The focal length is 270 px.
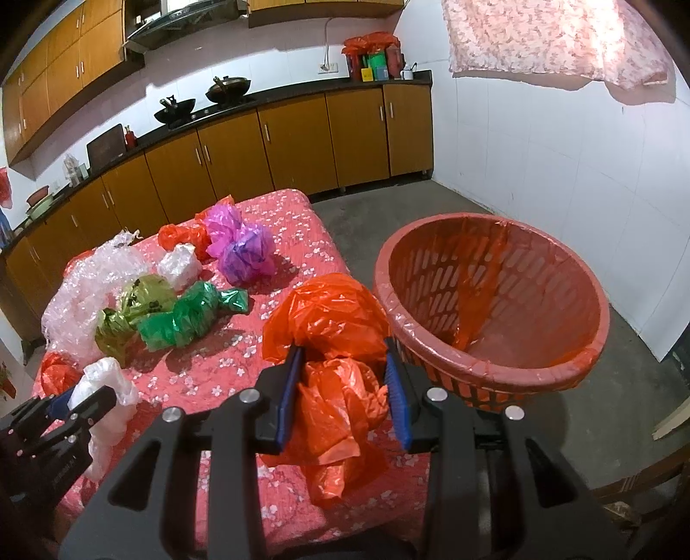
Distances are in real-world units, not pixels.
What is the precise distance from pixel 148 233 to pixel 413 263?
5.928 feet

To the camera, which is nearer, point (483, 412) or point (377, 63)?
point (483, 412)

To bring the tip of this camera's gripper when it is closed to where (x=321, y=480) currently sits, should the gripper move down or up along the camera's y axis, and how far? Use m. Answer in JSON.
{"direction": "down", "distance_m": 0.035}

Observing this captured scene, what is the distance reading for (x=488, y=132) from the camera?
1130 millimetres

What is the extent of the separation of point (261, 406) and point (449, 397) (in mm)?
58

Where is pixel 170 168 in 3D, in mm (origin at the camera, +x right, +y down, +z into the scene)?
(-1055, -692, 1258)

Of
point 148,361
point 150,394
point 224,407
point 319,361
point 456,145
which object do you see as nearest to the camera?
point 224,407

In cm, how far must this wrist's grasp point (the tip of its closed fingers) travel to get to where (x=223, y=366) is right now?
12.7

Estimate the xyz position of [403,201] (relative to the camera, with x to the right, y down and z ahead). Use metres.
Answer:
(0.377, -0.506, 1.594)

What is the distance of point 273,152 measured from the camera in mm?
1434

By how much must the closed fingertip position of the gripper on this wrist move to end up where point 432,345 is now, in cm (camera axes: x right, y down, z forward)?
(6.5, 1.1, 5.7)

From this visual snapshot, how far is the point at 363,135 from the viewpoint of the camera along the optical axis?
152.0 cm

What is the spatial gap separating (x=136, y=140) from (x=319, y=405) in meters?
2.407

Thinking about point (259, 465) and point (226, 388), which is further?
point (226, 388)

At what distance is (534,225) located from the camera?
3.516 feet

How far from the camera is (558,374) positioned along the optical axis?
0.139 meters

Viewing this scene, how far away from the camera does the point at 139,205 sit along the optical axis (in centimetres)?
129.4

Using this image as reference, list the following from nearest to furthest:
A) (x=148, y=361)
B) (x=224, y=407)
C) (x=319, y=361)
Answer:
(x=224, y=407) < (x=319, y=361) < (x=148, y=361)

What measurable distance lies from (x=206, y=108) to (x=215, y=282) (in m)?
1.740

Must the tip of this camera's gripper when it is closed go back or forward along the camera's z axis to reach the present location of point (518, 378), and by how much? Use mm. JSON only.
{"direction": "forward", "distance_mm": 20}

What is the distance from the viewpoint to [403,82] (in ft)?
4.404

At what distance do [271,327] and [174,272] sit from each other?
23.9 centimetres

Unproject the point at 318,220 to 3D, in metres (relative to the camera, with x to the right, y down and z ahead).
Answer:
(-0.039, -0.094, 0.398)

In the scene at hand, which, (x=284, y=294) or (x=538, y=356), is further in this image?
(x=538, y=356)

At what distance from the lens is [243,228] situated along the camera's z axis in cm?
27.1

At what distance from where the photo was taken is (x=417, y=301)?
15.13 inches

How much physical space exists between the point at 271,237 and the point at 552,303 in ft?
1.222
